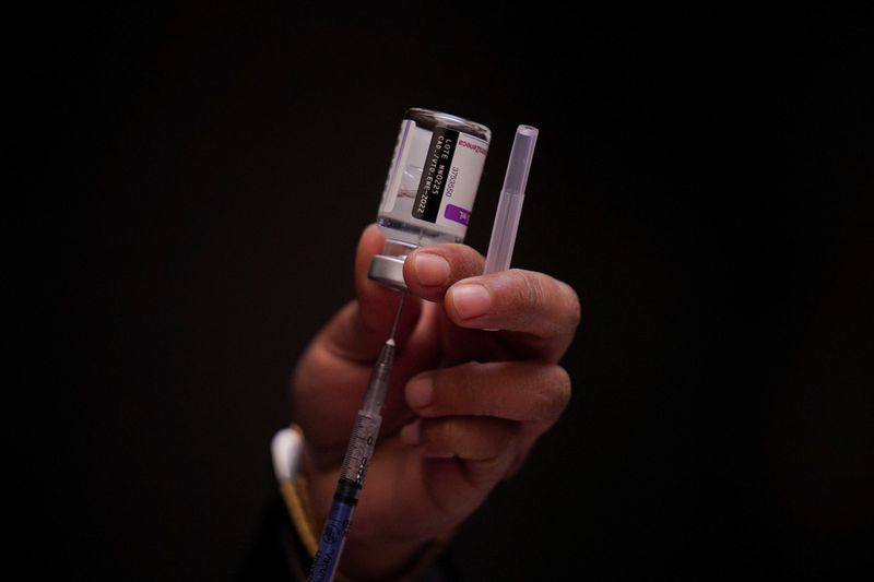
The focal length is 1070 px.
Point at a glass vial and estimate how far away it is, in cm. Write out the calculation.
Pixel: (428, 187)
Opposite edges: (389, 285), (457, 117)
Apparent span = √((457 - 389)² + (285 - 117)²) = 181 px
Actual span ≈ 4.5 cm
Depth = focal length × actual span / apparent span = 1070 × 4.5 / 181 = 26.6 cm
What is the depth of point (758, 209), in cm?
39.1
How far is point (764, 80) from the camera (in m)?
0.389
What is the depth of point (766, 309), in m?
0.390
